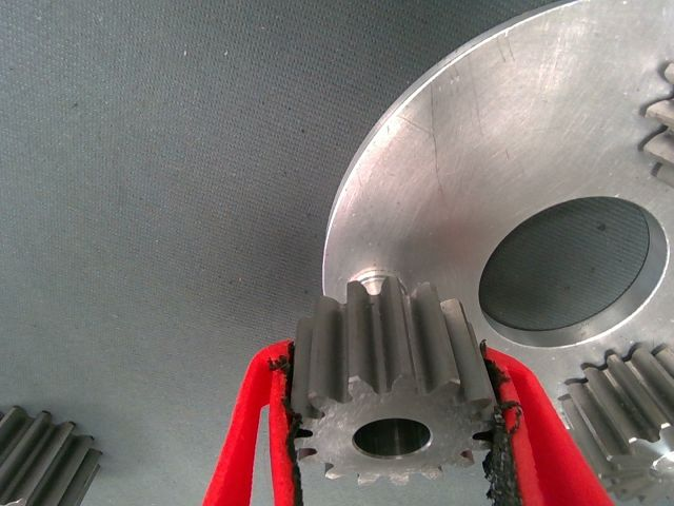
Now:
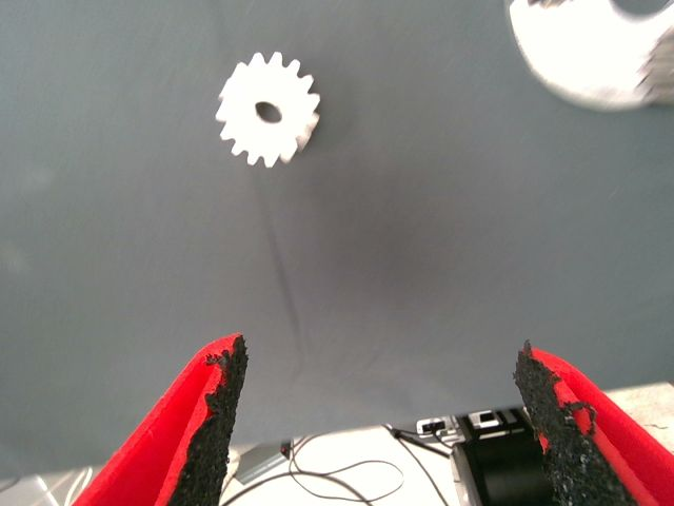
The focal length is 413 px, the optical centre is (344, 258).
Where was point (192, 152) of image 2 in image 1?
out of view
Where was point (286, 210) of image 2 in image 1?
out of view
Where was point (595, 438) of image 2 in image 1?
on the gripper
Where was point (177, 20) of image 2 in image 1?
out of view
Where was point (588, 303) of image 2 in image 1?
out of view
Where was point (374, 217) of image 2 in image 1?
out of view
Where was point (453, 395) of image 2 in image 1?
out of view
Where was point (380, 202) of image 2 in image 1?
out of view
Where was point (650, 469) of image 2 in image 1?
on the gripper
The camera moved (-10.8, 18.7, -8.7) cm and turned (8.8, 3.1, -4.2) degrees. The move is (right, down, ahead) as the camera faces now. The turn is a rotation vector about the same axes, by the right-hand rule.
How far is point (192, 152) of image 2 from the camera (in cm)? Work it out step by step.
In image 1: out of view, so can't triangulate
Estimated depth ≈ 24.5 cm
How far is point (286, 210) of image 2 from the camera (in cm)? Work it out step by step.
In image 1: out of view, so can't triangulate
Estimated depth ≈ 26.2 cm
